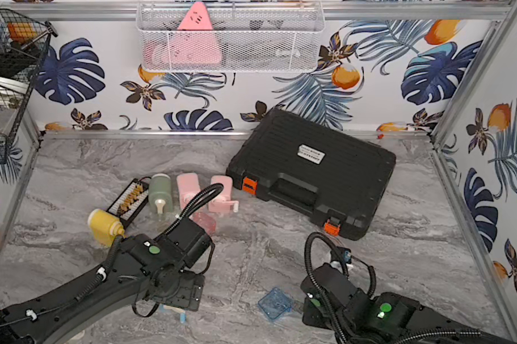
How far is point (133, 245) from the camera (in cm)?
60.3
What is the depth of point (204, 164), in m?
1.17
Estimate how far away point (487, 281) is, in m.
0.98
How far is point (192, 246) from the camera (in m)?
0.68
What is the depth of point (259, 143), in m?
1.13
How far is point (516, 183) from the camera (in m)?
0.95
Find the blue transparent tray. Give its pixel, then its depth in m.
(274, 302), 0.921 m
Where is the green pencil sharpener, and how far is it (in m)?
(162, 200), 1.019 m
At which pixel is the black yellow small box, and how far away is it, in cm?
(131, 201), 107.3 cm
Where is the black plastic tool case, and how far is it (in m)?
(352, 179), 1.049 m
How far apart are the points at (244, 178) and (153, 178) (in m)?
0.23
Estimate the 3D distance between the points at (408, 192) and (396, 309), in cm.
60.2
